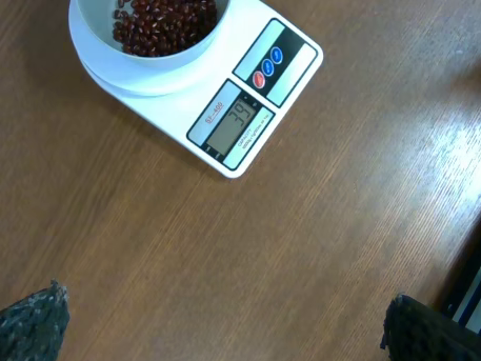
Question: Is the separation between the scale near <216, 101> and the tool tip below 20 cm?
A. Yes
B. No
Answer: B.

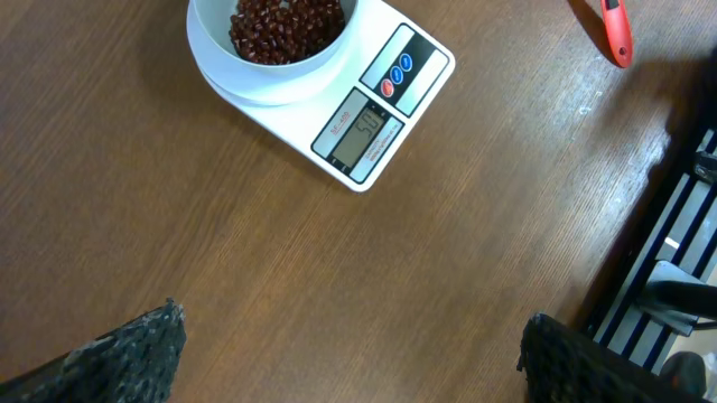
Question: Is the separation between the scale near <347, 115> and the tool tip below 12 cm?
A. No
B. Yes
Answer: A.

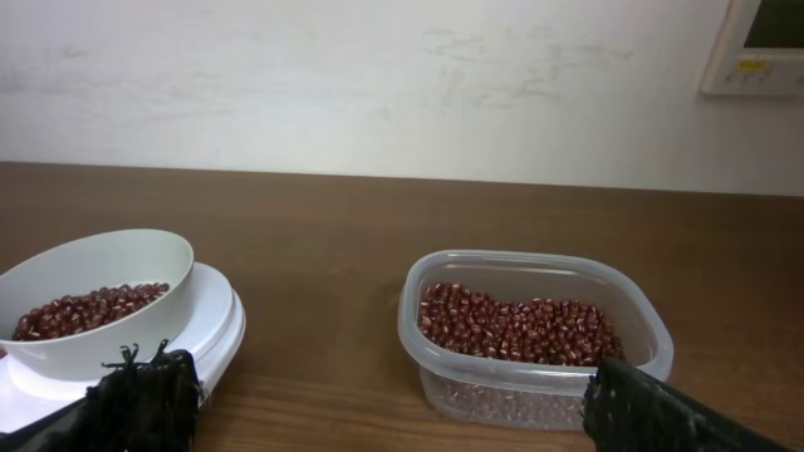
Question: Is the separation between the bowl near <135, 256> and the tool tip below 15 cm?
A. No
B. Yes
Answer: A.

